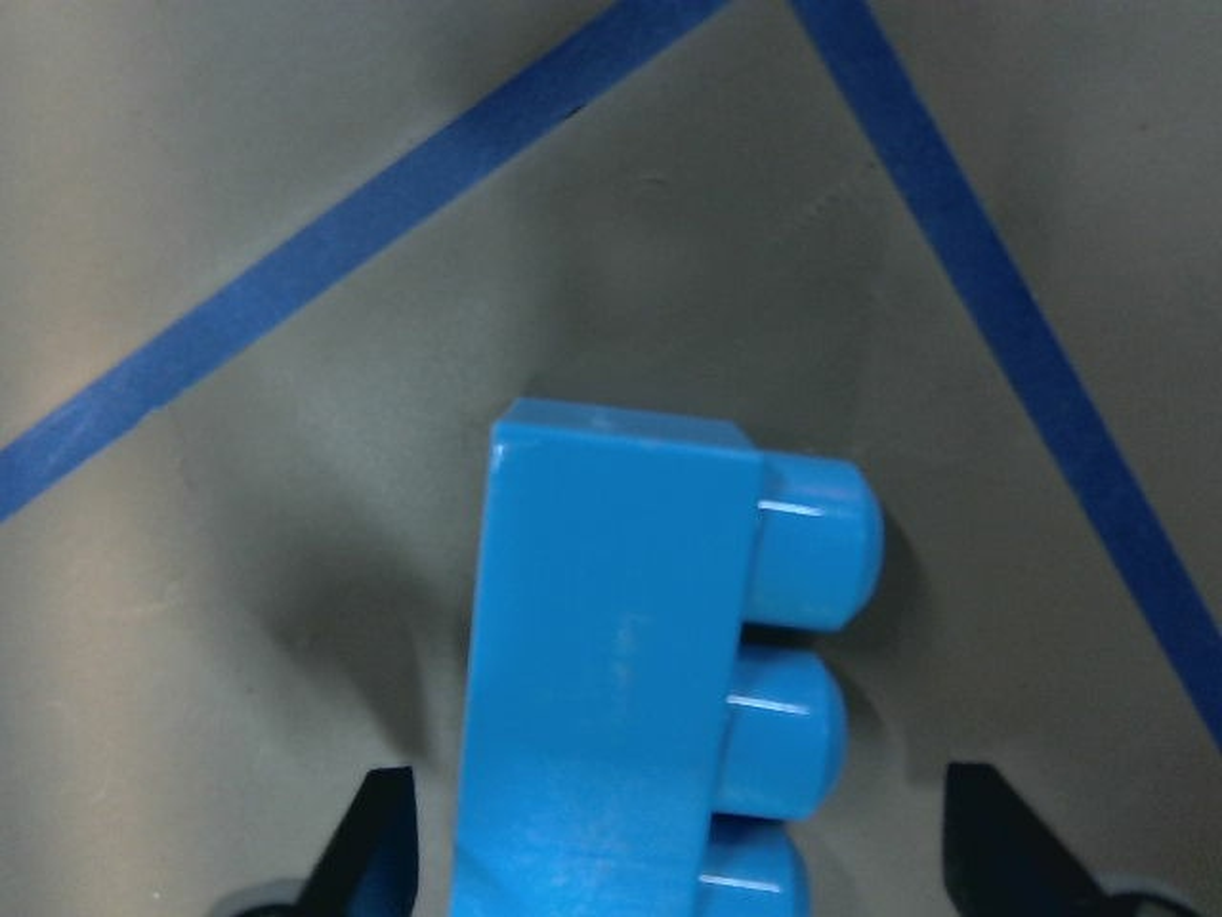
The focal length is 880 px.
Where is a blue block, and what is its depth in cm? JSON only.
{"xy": [642, 533], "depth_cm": 11.9}
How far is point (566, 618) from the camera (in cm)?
12.1
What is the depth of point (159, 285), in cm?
14.6
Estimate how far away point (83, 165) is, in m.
0.143
